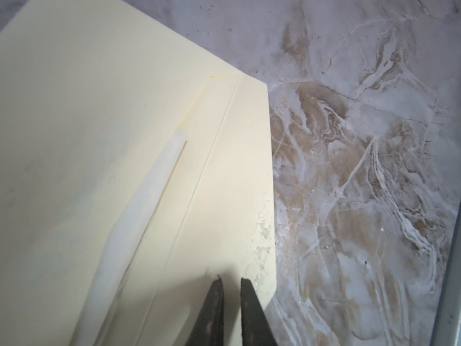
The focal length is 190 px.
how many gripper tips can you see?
Two
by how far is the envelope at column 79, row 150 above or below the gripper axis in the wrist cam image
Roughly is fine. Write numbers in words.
up six centimetres
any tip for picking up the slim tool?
Grip it lightly across its narrow width near the middle, without pressing down on what's under it.
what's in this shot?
A slim white tool with a pointed end lies on a cream sheet of paper or card, on a grey and brown marbled surface, with dark gripper tips at the bottom.
